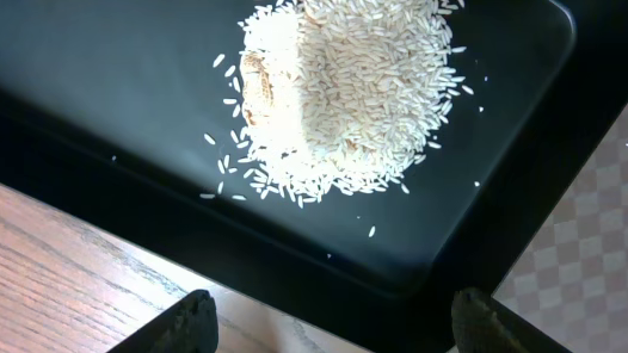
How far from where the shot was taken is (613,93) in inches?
5.92

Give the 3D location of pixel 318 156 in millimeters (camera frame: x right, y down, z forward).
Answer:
(2, -9, 186)

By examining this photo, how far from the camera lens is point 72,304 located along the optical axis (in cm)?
21.1

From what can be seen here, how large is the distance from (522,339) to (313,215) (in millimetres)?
136

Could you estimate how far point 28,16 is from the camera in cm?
17.3

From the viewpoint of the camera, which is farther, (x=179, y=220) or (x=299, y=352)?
(x=299, y=352)

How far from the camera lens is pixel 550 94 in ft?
0.588

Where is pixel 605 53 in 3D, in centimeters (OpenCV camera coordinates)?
(12.7, -5.4, 16.0)

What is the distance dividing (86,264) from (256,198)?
0.096 metres

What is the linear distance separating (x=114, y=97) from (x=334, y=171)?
0.354ft

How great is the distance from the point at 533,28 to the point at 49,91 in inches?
8.85

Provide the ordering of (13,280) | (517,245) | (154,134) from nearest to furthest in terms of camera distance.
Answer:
1. (517,245)
2. (154,134)
3. (13,280)

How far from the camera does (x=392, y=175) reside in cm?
19.0

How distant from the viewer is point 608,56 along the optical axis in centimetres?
15.9

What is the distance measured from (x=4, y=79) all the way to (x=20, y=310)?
12.0 centimetres

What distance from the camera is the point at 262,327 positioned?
0.216 metres

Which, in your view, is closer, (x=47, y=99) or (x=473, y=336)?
(x=473, y=336)

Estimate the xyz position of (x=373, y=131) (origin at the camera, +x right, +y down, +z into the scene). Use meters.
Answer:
(0.028, -0.021, 0.183)

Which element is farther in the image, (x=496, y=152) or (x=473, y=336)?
(x=496, y=152)

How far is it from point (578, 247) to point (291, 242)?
154 mm

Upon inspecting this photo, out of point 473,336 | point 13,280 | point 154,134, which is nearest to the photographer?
point 473,336

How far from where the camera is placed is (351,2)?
168 millimetres

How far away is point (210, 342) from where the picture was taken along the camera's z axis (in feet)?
0.316
